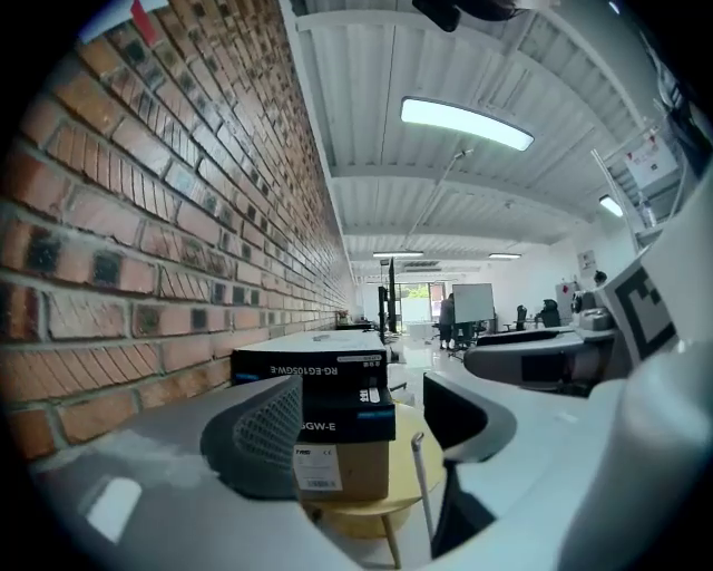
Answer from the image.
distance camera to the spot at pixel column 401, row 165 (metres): 1.711
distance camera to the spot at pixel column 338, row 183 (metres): 2.039
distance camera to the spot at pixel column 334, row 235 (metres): 2.038
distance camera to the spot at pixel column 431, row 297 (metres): 3.978
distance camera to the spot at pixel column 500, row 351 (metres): 0.100
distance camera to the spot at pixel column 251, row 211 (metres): 0.415
